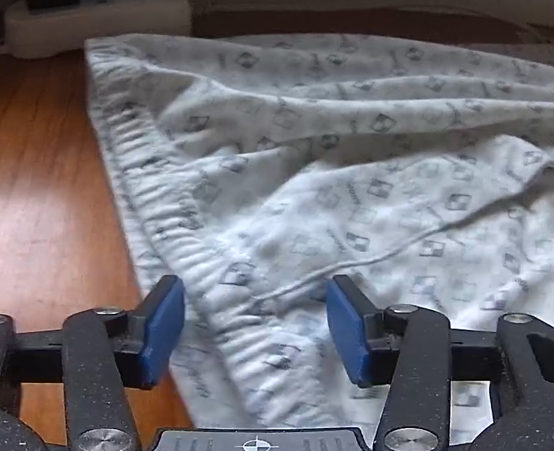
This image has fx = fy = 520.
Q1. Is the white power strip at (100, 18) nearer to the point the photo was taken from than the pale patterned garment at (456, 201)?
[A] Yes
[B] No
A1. B

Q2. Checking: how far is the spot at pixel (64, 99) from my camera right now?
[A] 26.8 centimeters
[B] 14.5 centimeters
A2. A

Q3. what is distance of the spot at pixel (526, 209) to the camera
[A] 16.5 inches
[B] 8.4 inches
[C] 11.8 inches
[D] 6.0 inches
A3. B

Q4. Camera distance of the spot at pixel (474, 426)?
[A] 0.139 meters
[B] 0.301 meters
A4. A

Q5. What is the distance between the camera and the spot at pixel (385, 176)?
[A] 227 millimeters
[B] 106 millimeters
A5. A

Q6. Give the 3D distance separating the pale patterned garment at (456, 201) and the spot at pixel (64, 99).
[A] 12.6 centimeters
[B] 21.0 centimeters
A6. B

